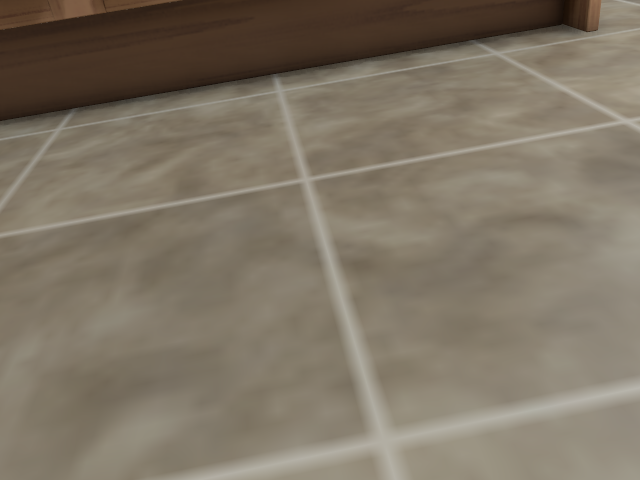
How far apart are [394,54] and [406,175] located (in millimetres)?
327

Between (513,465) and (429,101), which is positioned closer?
(513,465)

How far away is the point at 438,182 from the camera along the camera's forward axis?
0.365 m

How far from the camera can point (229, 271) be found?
0.308 metres

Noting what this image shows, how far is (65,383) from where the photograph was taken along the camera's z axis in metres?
0.248

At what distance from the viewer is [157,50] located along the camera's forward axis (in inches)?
24.44

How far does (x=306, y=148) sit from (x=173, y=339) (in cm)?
22.3

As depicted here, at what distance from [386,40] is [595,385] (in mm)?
524

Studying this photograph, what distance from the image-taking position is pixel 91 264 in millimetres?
334

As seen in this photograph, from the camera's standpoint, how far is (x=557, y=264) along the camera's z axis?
27.4 cm

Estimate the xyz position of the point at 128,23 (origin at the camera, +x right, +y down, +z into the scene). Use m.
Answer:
(-0.203, -0.230, 0.603)

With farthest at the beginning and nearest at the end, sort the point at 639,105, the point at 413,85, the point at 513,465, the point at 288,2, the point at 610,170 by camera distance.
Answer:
the point at 288,2
the point at 413,85
the point at 639,105
the point at 610,170
the point at 513,465

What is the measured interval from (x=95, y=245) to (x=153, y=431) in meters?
0.170

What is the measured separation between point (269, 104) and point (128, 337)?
34.0 centimetres

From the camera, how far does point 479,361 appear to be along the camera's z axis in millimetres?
227

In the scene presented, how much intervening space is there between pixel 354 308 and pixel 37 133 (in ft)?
1.492

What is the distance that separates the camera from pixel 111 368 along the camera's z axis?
25.2 centimetres

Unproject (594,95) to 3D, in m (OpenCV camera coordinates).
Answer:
(0.222, -0.117, 0.460)

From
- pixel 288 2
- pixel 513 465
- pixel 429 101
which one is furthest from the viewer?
pixel 288 2

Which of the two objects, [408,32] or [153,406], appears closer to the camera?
[153,406]

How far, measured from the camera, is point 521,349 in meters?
0.229

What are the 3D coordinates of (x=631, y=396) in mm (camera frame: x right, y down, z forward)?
(111, 56, 202)

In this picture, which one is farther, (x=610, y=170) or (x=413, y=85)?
(x=413, y=85)
